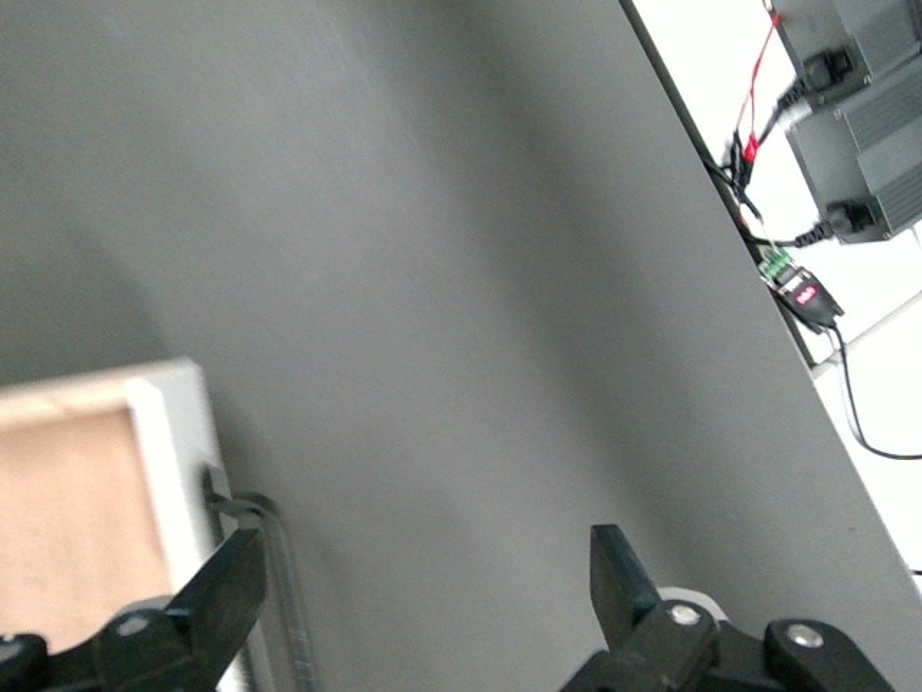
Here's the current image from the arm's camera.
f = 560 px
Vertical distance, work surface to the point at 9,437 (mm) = 113
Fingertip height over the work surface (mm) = 292
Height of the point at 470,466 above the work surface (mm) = 0
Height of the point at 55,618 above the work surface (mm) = 116
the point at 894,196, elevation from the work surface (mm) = 19
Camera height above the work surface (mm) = 447
